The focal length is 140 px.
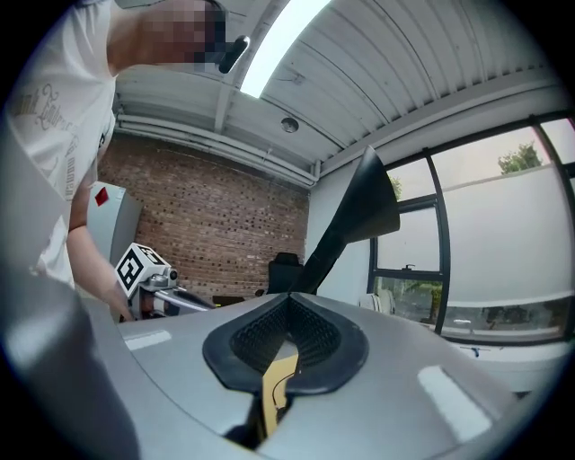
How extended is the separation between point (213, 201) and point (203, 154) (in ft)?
2.692

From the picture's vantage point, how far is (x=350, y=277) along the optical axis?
156.3cm

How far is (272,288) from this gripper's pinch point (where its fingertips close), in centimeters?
185.8

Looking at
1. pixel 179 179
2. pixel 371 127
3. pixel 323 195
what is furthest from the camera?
pixel 323 195

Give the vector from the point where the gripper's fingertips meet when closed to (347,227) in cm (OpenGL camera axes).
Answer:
(9.5, 5.5, -8.8)

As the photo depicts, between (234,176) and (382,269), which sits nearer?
(382,269)

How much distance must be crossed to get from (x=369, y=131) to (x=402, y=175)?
760 millimetres

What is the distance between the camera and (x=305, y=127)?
1653mm

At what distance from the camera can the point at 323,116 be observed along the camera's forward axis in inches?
56.39

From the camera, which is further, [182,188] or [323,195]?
[323,195]

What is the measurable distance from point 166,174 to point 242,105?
1419 mm

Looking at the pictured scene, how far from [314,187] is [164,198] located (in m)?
2.566

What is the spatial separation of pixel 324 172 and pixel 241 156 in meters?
1.448

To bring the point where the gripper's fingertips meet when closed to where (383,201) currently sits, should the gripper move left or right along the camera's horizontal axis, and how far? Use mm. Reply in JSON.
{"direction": "right", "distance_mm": 129}

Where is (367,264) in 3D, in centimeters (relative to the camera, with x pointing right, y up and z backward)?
(103.8, -46.4, -159.8)

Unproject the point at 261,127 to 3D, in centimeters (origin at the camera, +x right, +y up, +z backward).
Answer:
(-38.5, 150.5, -172.2)

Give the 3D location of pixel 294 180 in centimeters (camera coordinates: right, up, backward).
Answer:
(11.3, 88.5, -238.5)

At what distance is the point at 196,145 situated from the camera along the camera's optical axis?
63.47 inches

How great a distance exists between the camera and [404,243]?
4.320 ft

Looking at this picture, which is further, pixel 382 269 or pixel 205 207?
pixel 205 207

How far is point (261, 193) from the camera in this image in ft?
7.270

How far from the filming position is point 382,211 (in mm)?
158

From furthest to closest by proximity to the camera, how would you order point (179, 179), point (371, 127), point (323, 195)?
point (323, 195) → point (179, 179) → point (371, 127)

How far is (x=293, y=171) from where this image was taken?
213.2 cm

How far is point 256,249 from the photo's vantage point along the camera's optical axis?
206.5 centimetres

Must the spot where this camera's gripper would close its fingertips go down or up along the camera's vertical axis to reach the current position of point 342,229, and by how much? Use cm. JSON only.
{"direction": "up", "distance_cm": 5.2}

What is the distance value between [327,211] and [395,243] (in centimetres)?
113.7
